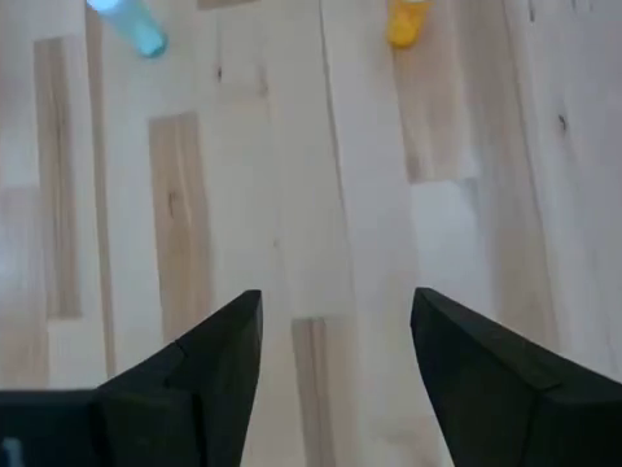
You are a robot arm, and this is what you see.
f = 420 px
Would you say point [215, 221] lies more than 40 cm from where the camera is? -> no
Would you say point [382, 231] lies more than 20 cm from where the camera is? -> yes
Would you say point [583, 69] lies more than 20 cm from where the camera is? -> yes
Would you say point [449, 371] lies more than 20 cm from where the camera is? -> no
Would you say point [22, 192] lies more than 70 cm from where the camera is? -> no
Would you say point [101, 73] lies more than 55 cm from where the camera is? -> no
